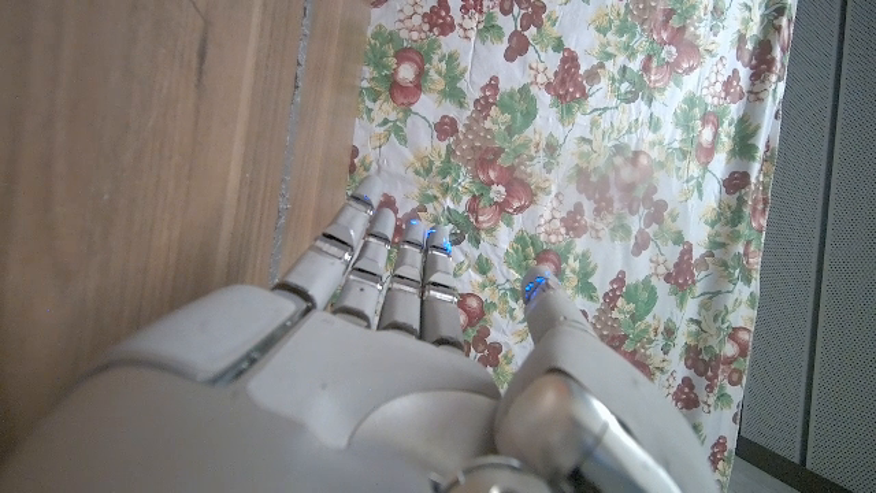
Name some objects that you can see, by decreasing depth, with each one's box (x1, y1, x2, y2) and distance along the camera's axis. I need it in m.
- gray perforated panel: [740, 0, 840, 463]; 1.119 m
- floral tablecloth: [349, 0, 794, 485]; 0.596 m

